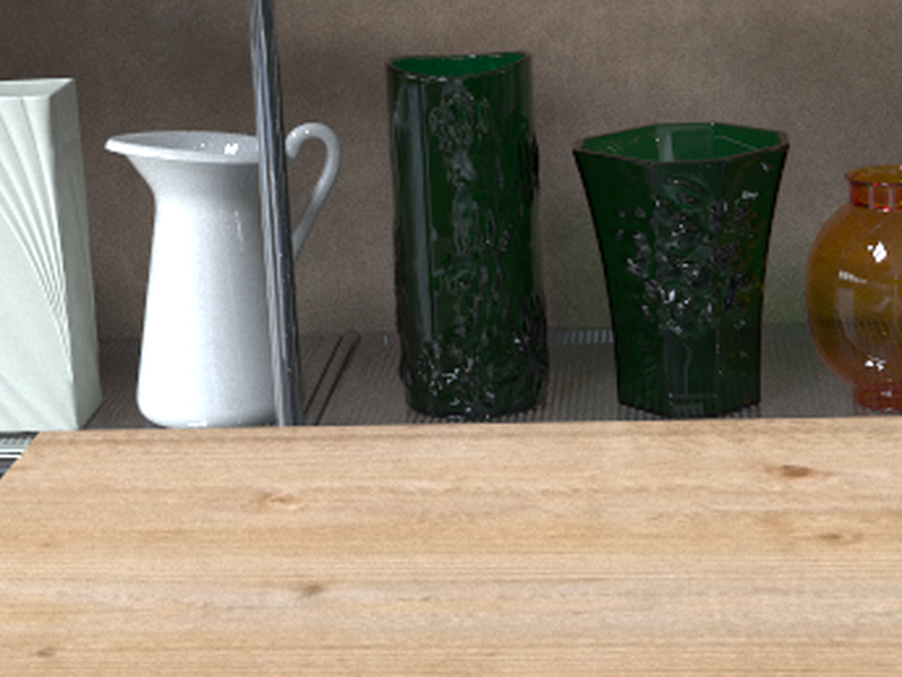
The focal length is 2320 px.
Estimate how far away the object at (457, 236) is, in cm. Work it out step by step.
Opposite edges: (457, 56), (477, 420)
Actual size ~ 30.5 cm
Apparent size = sqrt((477 - 457)**2 + (420 - 56)**2) = 365 px
Distance = focal length * actual size / apparent size = 2320 * 30.5 / 365 = 193.9 cm
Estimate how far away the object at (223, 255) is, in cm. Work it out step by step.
Opposite edges: (223, 132), (223, 426)
Actual size ~ 25.1 cm
Apparent size = 426 - 132 = 294 px
Distance = focal length * actual size / apparent size = 2320 * 25.1 / 294 = 198.1 cm
